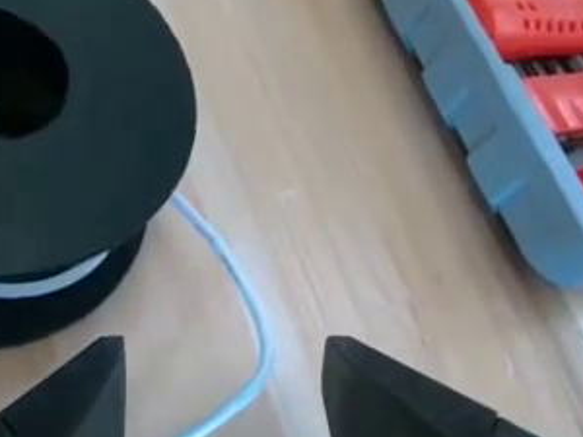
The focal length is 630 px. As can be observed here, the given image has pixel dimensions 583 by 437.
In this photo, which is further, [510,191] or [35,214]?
[510,191]

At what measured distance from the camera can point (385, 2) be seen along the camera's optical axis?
0.605 feet

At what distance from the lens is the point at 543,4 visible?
18.2 cm

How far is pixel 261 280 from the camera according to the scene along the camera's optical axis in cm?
13.2

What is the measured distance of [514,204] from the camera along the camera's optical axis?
0.158m

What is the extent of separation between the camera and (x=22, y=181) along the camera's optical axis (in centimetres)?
8.8

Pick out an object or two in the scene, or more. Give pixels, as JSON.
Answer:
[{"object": "cord", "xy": [265, 342]}]

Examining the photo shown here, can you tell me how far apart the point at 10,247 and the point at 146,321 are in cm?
3.9

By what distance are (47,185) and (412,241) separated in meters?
0.091

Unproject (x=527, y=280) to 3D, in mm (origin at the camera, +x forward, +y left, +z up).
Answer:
(165, -56, -15)

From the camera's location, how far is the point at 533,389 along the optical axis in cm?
15.0

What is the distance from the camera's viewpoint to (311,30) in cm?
17.5

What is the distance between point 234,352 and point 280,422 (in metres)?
0.016

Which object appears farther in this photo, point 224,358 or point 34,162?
point 224,358

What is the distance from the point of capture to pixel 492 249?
0.164 meters

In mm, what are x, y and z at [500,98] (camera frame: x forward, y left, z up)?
(157, -46, 27)

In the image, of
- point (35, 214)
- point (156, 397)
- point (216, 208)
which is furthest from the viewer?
point (216, 208)

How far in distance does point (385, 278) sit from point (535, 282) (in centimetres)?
4.2
